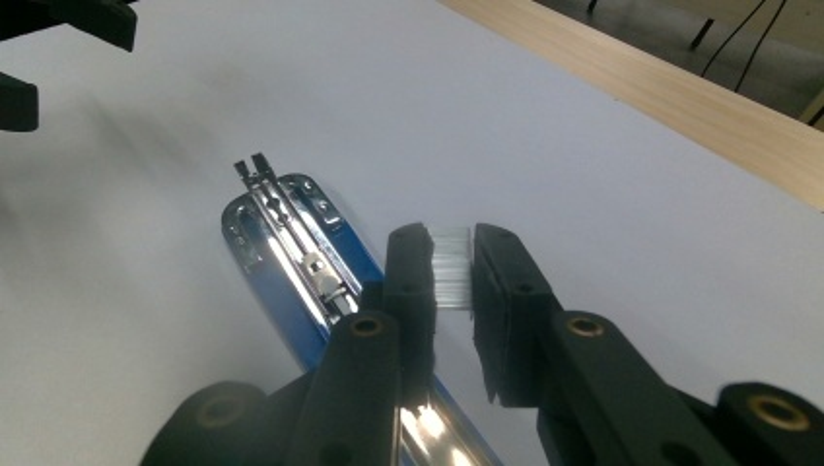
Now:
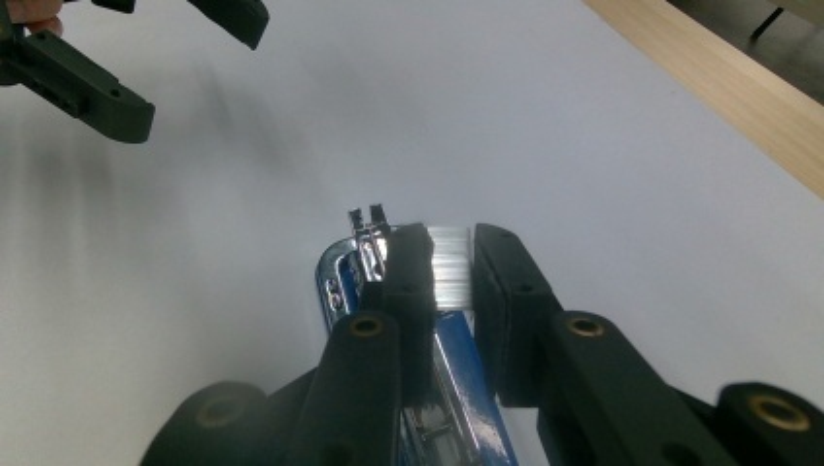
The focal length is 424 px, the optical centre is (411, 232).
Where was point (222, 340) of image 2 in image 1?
[150, 302]
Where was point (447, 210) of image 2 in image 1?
[327, 160]
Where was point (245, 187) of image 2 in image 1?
[144, 183]
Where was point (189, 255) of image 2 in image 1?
[103, 247]
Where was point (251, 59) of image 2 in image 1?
[125, 81]
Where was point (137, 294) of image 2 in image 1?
[58, 289]
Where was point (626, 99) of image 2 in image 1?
[457, 51]
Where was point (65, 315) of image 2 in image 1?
out of view
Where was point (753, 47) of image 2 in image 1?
[591, 19]
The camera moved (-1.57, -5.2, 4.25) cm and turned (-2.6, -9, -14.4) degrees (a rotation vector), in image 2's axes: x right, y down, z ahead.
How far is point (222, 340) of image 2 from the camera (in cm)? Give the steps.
Match in image 1: (150, 302)
Lens distortion: small
Without the rotation = (150, 302) rotated by (2.6, 9, 14.4) degrees = (229, 224)
Parallax in y = 224 − 340 = -116 px
Pixels from centre = 224 − 232 = -8 px
Depth = (focal length × move down − pixels from centre × move ahead) ÷ parallax = (424 × (-5.2) − (-8) × 4.25) ÷ (-116) = (-2204.8 − (-34)) ÷ (-116) = -2170.8 ÷ (-116) = 18.7 cm
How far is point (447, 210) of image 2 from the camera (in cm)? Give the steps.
Match in image 1: (327, 160)
Lens distortion: small
Without the rotation = (327, 160) rotated by (2.6, 9, 14.4) degrees = (416, 131)
Parallax in y = 131 − 210 = -79 px
Pixels from centre = 131 − 232 = -101 px
Depth = (focal length × move down − pixels from centre × move ahead) ÷ parallax = (424 × (-5.2) − (-101) × 4.25) ÷ (-79) = (-2204.8 − (-429.25)) ÷ (-79) = -1775.55 ÷ (-79) = 22.5 cm
